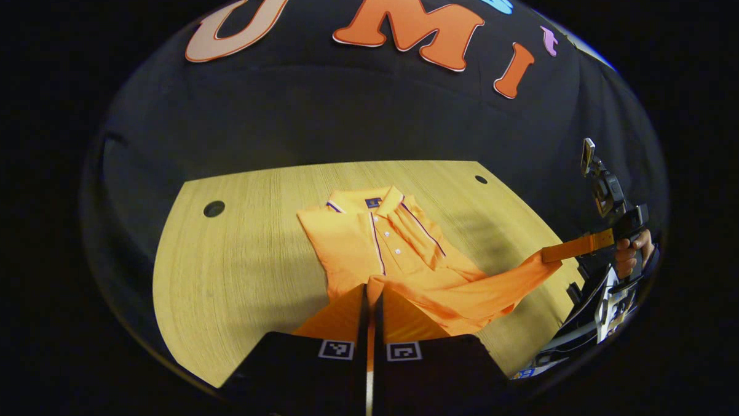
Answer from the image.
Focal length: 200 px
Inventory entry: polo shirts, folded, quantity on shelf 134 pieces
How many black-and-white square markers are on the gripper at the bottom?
Two markers
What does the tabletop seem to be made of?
Light-coloured wood
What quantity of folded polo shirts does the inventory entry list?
134 pieces
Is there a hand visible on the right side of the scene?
Yes, part of a hand can be seen on the right.
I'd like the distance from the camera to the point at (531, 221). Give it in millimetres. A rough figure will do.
535
